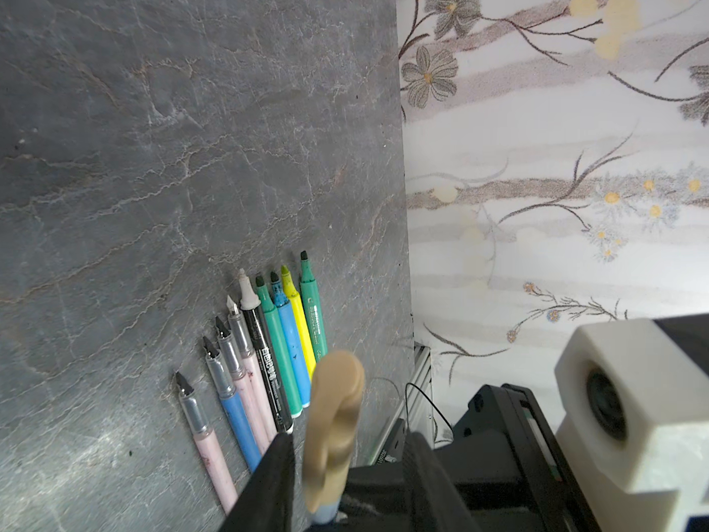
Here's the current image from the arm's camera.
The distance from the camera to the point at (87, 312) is 15.8 centimeters.
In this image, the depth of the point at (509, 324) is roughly 67.9 centimeters.
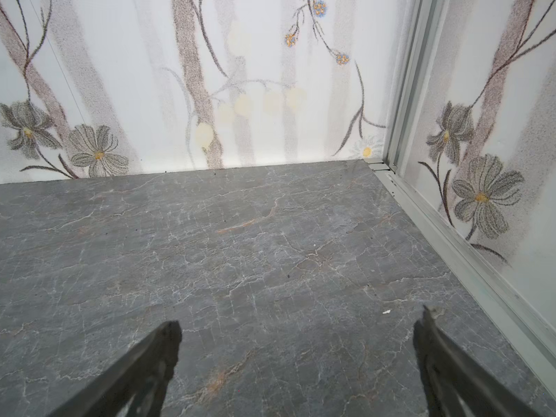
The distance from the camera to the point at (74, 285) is 26.9 centimeters.
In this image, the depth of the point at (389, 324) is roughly 21.2 centimeters.
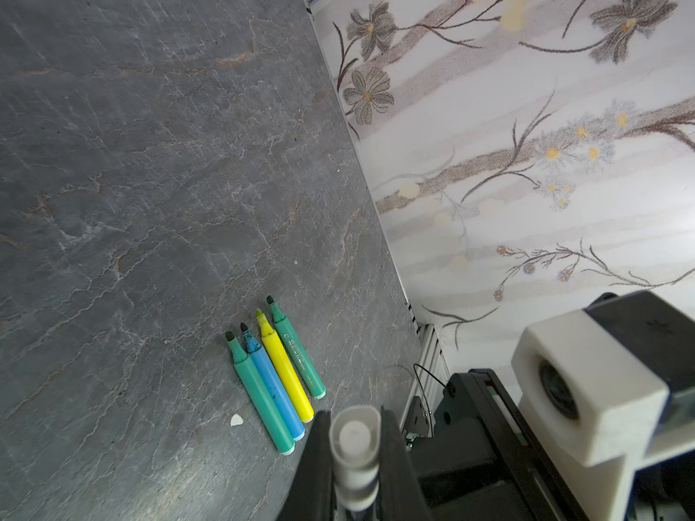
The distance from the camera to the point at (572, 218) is 52.9 centimeters.
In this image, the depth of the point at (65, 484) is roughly 16.2 centimeters.
